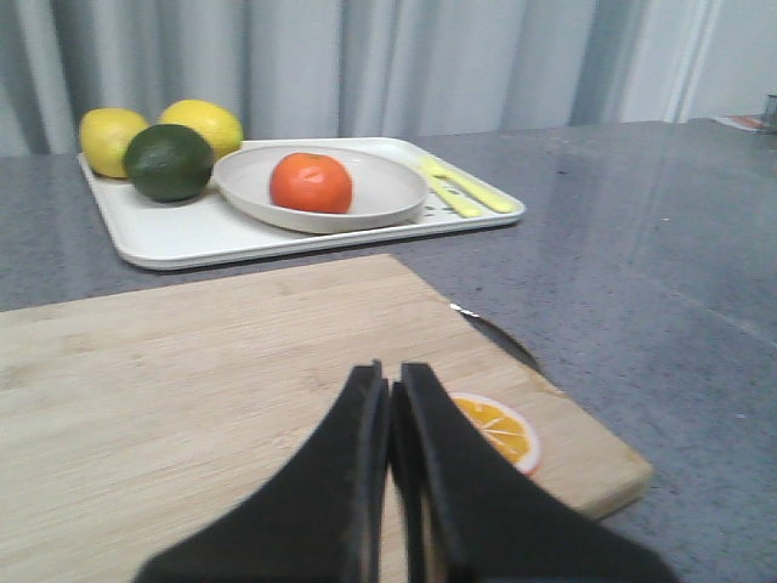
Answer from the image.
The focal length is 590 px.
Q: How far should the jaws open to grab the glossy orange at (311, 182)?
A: About 2.6 inches.
